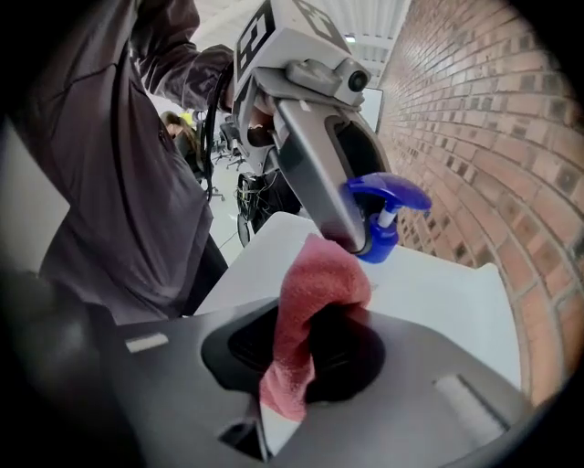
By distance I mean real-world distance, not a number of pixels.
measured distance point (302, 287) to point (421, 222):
747 millimetres
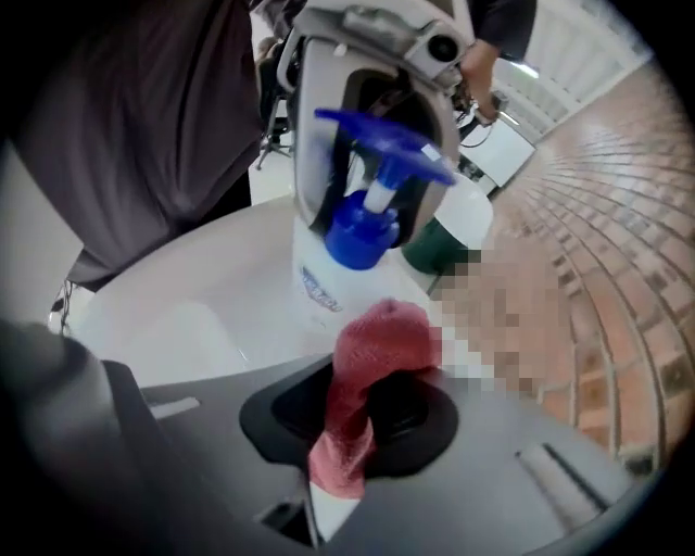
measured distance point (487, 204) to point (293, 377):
2301 millimetres
